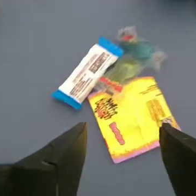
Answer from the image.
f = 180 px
Ignoring left-right and up-down, how far ahead of the fingers along the tool axis is the blue-and-white bar at (88, 71) in mm? Leave out the unit.
97
Which way is the blue-and-white bar at (88, 71) from the fingertips, left or right, and how far in mm?
left by 33
In the wrist cam view, is the blue-and-white bar at (88, 71) up or down from where the gripper points, and by how much in mm?
up by 16
